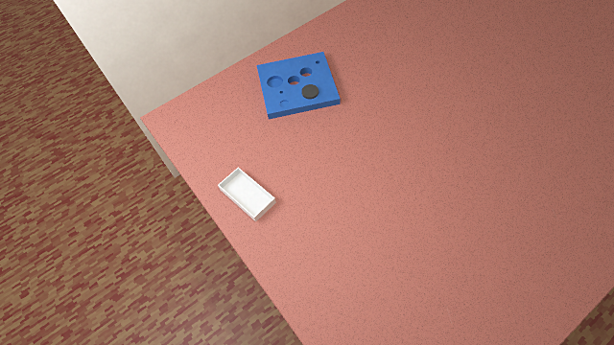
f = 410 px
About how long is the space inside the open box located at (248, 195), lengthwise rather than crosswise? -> 12.5 cm
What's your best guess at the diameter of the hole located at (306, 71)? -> 3.5 cm
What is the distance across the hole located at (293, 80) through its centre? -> 3.5 cm
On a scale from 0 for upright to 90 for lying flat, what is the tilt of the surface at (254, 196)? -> 90 degrees
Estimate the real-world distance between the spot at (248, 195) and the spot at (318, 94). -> 33.9 cm
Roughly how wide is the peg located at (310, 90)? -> 4.7 cm
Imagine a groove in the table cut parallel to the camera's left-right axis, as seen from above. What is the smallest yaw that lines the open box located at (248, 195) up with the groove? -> 43 degrees
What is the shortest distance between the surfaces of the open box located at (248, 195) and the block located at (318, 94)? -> 17.6 cm
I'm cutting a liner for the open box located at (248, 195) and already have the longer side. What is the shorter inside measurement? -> 6.2 cm
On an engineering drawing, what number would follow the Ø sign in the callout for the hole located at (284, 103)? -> 2.7 cm
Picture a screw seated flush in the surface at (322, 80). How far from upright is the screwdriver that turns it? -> 0 degrees
